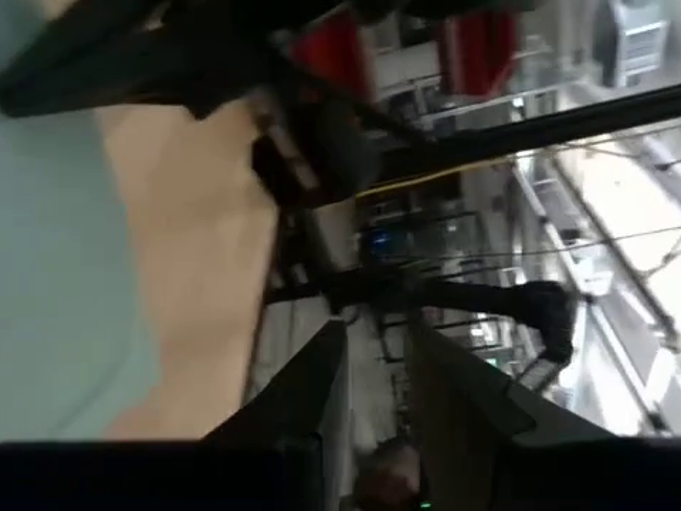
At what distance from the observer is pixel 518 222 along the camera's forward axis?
4.51 m

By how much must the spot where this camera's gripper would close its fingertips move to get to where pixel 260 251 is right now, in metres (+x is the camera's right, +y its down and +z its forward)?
(-0.108, -0.024, 0.462)

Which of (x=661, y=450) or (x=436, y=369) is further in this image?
(x=436, y=369)

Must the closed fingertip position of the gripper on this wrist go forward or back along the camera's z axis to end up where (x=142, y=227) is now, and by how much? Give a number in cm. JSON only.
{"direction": "forward", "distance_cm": 22.2}

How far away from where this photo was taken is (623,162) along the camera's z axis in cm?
378.3

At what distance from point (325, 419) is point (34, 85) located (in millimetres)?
151

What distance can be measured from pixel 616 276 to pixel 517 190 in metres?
1.19

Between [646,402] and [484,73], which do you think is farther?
[646,402]

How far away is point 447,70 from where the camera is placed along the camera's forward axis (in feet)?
7.08

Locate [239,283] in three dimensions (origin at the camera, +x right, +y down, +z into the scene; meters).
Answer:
(-0.108, 0.029, 0.486)

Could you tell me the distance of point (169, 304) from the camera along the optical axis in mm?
346

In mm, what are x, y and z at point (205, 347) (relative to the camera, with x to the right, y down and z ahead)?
(-115, 78, 388)

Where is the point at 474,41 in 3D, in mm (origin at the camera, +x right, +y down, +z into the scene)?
(605, -965, 2083)

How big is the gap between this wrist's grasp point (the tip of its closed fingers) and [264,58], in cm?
12.9

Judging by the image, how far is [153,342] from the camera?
0.32m

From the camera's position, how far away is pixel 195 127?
0.45 m

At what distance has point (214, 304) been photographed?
42.1 centimetres

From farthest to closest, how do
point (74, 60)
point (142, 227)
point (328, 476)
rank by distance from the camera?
point (142, 227)
point (74, 60)
point (328, 476)

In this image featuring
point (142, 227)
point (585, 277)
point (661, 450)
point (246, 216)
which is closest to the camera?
point (661, 450)

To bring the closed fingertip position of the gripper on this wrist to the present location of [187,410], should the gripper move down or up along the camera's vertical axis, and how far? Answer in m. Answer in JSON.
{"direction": "down", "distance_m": 0.098}

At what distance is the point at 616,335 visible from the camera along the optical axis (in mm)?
3981

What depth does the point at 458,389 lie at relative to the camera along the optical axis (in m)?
0.07

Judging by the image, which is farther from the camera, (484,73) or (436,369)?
(484,73)

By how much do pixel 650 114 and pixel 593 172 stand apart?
4.01 m

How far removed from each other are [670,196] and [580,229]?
921 millimetres

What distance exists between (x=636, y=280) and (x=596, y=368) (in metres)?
0.92

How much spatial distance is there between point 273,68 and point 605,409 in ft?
15.94
